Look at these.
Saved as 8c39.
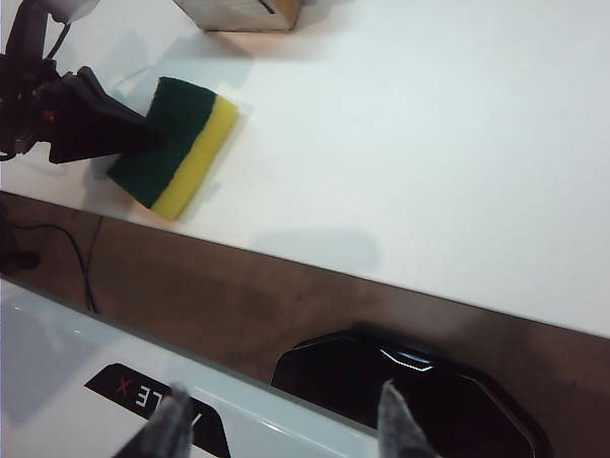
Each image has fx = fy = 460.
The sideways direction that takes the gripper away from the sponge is right.
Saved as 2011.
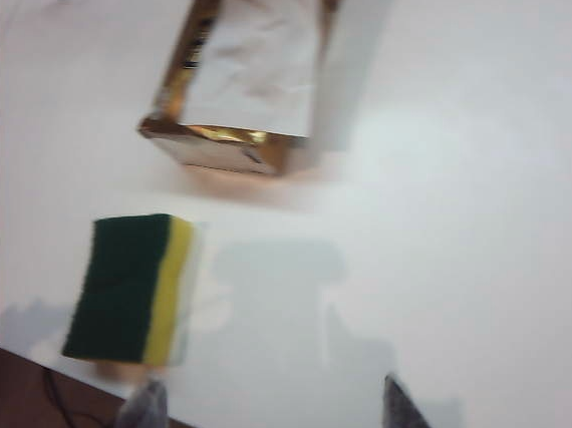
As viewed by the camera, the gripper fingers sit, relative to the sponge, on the right.
